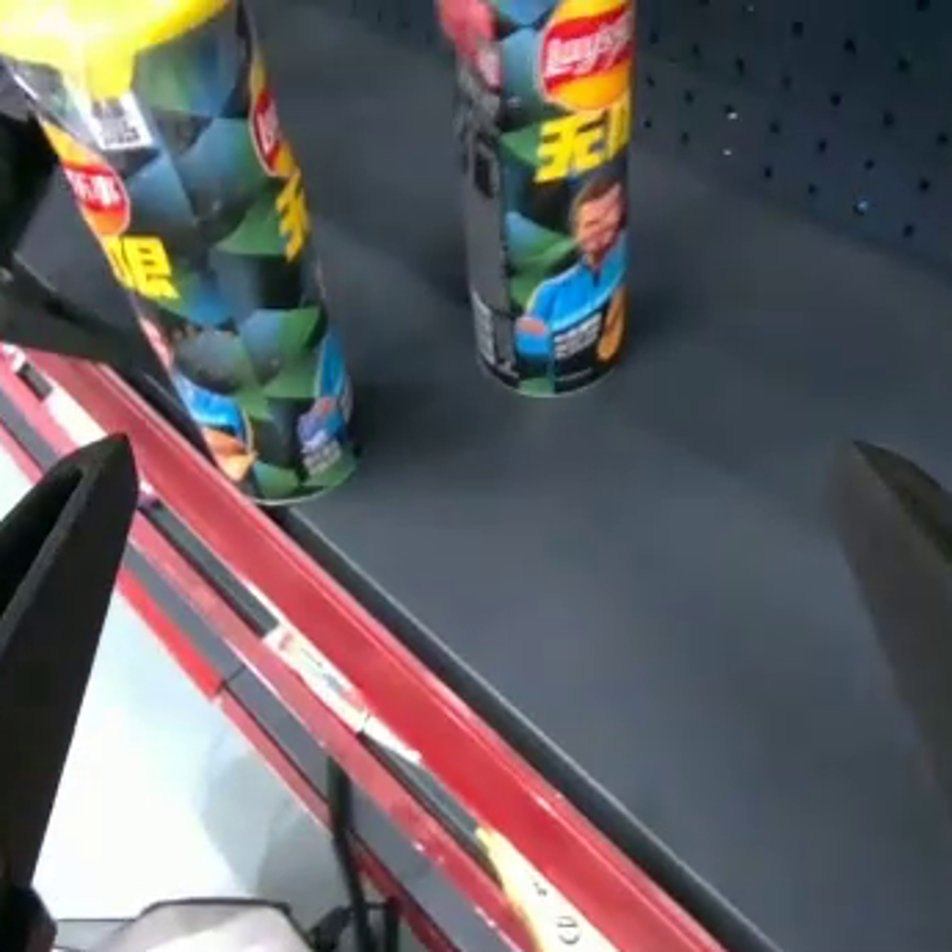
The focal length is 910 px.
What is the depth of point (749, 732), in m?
0.302
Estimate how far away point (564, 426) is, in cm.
39.0
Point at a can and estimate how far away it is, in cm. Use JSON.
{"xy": [139, 73], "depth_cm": 22.1}
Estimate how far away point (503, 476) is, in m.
0.379
